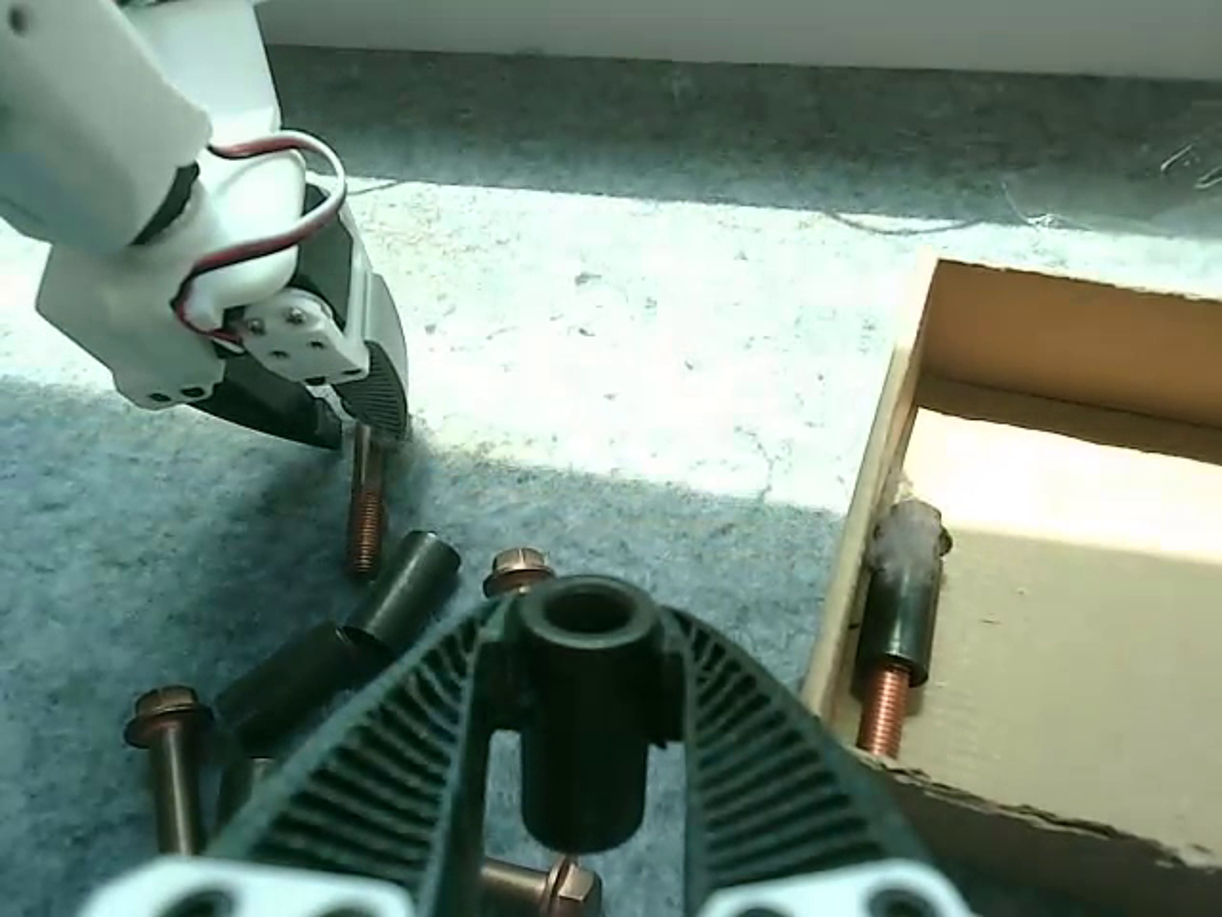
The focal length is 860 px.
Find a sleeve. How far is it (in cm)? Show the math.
Location: (583, 723)
Edges: (577, 576), (609, 849)
Apparent size = √((609 − 577)² + (849 − 576)²) = 275 px
Actual size ≈ 3.9 cm
Depth = focal length × actual size ÷ apparent size = 860 × 3.9 ÷ 275 = 12.2 cm
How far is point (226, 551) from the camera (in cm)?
26.7
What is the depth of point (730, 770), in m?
0.09
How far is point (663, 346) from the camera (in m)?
0.31
